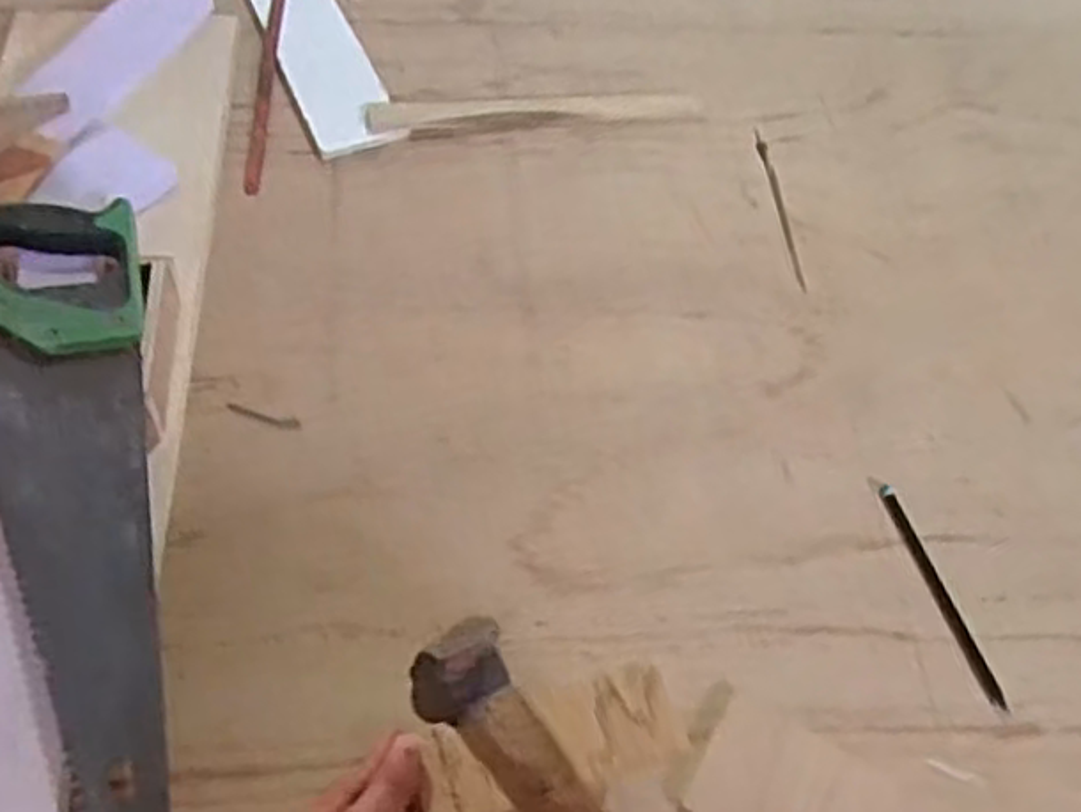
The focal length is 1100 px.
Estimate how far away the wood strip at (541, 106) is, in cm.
95.8
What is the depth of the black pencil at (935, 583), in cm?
73.3
